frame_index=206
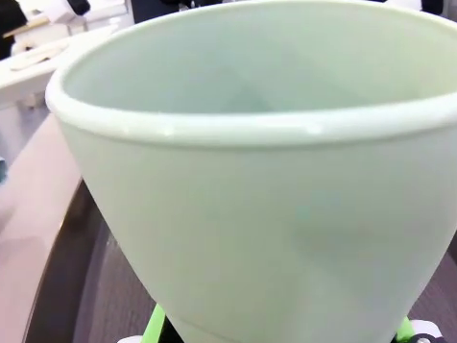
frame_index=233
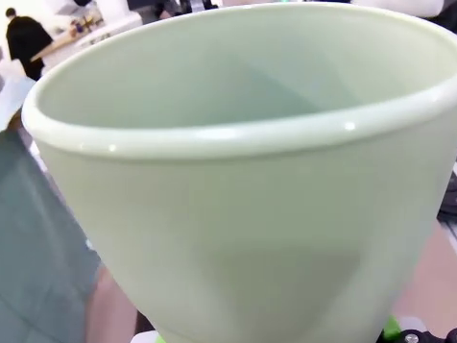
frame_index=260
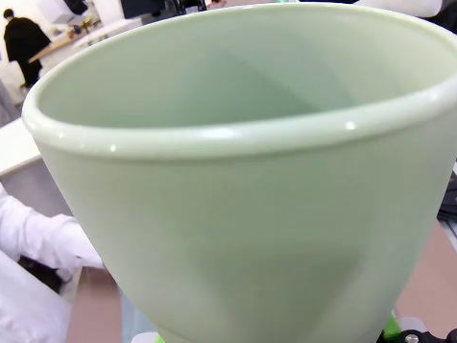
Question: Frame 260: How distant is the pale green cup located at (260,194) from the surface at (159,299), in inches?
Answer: Approximately 1.4 inches.

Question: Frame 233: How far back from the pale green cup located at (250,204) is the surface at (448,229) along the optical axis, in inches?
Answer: Approximately 21.1 inches.

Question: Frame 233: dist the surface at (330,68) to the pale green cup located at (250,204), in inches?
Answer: Approximately 2.8 inches.

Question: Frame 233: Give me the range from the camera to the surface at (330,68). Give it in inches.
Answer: Approximately 4.0 inches.

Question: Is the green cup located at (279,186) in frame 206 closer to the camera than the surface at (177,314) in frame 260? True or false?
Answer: True.

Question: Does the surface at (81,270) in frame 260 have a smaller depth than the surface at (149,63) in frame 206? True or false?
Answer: False.

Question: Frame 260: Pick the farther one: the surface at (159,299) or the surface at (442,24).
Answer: The surface at (442,24).

